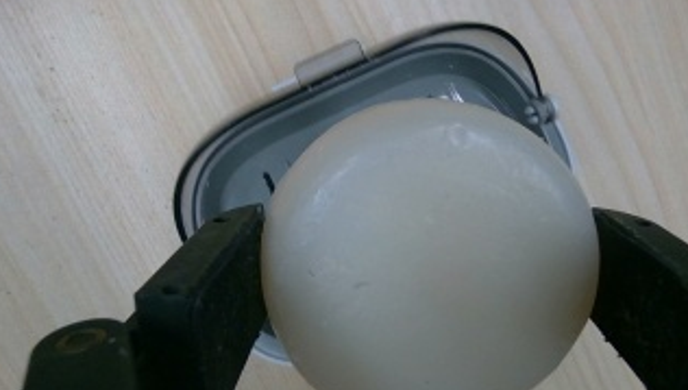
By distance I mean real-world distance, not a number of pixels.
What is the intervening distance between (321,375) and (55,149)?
16.3cm

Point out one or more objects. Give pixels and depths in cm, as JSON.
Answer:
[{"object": "grey soap dish", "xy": [223, 164], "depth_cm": 19.3}, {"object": "cream soap bar", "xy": [425, 262], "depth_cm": 7.6}]

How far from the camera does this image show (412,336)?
0.255ft

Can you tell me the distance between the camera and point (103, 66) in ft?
0.633

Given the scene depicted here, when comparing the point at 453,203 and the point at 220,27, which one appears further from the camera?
the point at 220,27

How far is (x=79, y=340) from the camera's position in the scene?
6.6 cm

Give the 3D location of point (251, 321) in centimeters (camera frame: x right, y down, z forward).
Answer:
(-1.6, 2.2, 8.5)

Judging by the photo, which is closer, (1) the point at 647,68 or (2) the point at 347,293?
(2) the point at 347,293

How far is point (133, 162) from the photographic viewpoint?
0.196 metres

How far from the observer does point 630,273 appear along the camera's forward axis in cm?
7.8

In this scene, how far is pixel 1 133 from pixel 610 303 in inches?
8.48

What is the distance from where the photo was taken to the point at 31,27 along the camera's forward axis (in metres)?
0.191

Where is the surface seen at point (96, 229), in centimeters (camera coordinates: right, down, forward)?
(-9.8, 1.4, 19.7)

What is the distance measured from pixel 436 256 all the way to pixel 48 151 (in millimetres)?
177

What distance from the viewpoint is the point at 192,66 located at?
0.194 meters

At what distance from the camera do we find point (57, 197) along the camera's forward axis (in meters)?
0.195

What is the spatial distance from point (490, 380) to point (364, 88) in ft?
0.455
